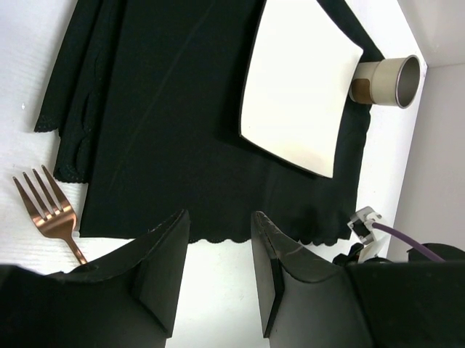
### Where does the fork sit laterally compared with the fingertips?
left 5.1 inches

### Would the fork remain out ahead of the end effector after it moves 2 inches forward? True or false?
false

